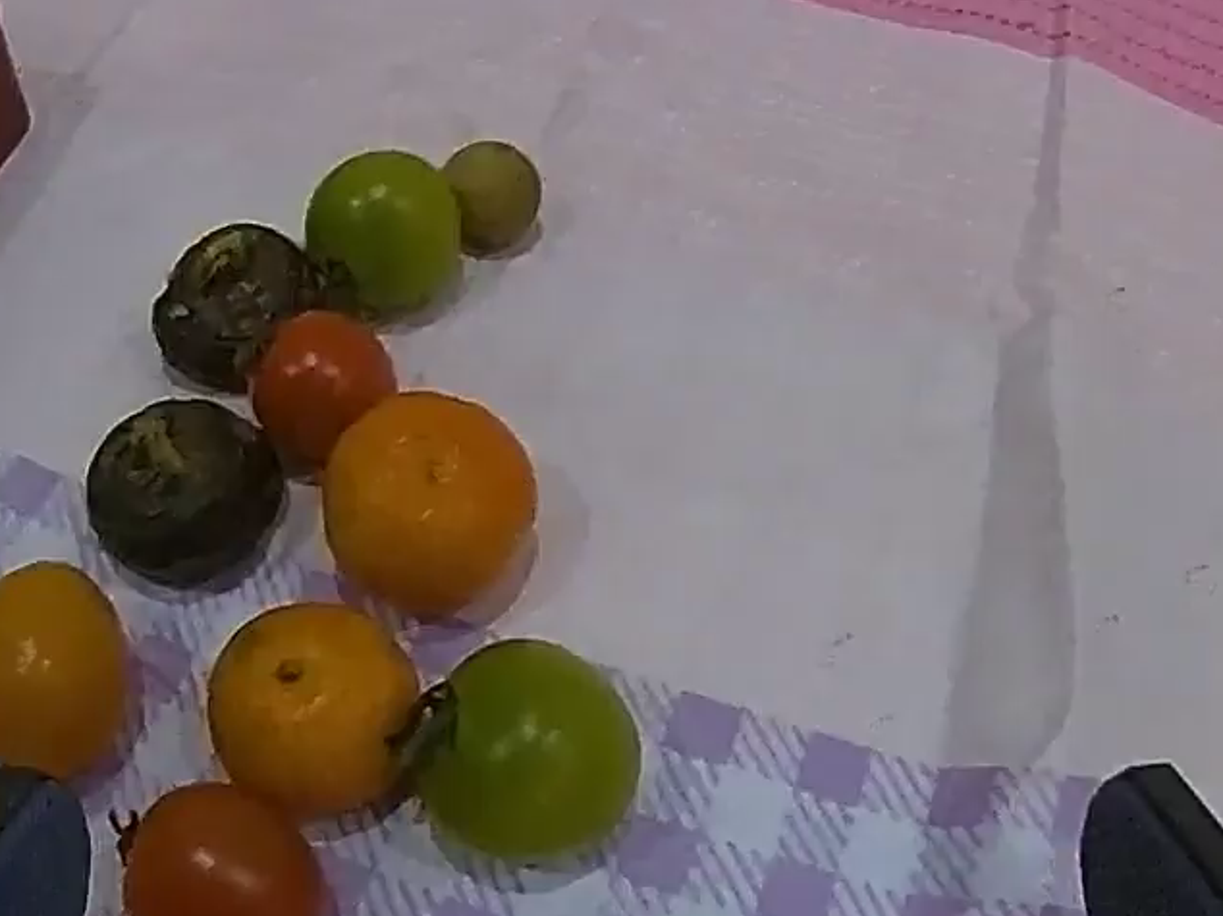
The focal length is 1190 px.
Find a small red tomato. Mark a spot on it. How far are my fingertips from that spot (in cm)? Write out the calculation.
Where the fingertips would meet: pixel (597, 754), depth ≈ 12.9 cm
Small red tomato: pixel (319, 378), depth ≈ 23.1 cm
Ahead = object depth - fingertip depth = 23.1 - 12.9 = 10.2 cm
Right of the fingertips ≈ -5.4 cm
Down from the fingertips ≈ -4.6 cm
Straight-line distance = √(ahead² + right² + down²) = √(10.2² + (-5.4)² + (-4.6)²) = 12.4 cm
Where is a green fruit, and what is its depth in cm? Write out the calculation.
Position in the image: (382, 213)
Edges: (334, 168), (445, 284)
Apparent size = √((445 - 334)² + (284 - 168)²) = 161 px
Real size ≈ 3.6 cm
Depth = focal length × real size / apparent size = 1190 × 3.6 / 161 = 26.6 cm
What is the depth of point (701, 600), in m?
0.230
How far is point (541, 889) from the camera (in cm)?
19.4
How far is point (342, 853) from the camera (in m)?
0.196
